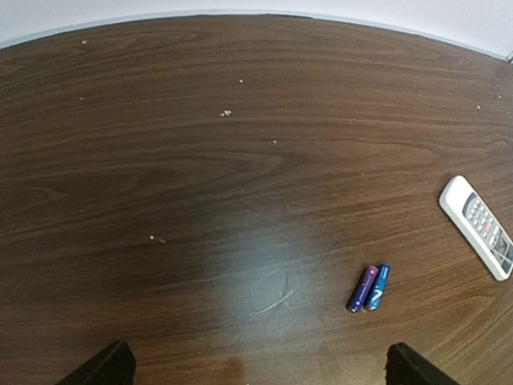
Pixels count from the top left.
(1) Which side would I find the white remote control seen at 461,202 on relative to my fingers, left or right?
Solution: right
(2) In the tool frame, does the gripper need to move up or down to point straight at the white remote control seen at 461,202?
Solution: down
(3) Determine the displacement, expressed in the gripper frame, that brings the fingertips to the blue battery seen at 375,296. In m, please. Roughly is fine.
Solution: right 0.10, down 0.08, forward 0.13
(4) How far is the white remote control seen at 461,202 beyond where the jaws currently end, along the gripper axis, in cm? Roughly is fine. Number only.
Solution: 21
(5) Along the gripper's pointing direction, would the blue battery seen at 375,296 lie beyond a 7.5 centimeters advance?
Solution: yes
